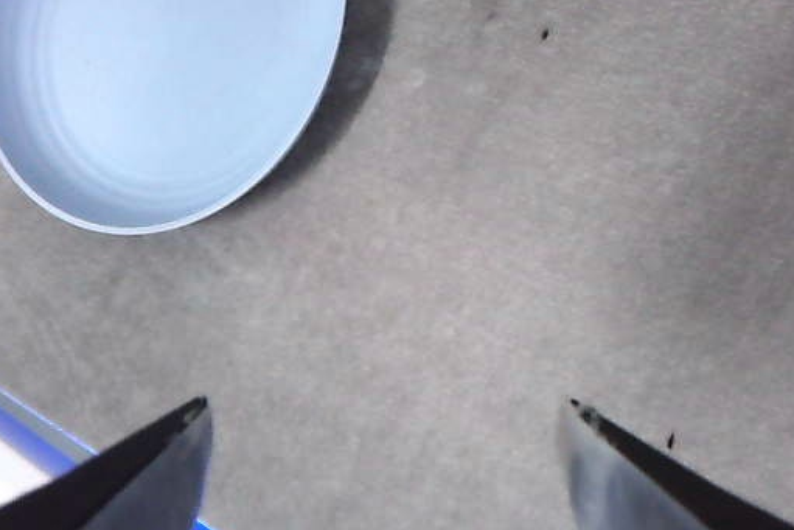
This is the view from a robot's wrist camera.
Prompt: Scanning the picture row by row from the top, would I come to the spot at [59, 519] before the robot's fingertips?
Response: No.

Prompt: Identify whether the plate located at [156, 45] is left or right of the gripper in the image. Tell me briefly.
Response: Left, that's it.

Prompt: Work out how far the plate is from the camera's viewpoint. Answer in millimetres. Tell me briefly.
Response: Roughly 339 millimetres from the viewpoint.

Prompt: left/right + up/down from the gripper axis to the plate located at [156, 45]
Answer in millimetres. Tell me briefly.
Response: You'd move 117 millimetres to the left and 55 millimetres up.

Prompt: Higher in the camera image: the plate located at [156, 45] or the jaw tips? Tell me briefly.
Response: The plate located at [156, 45] is higher in the camera image.

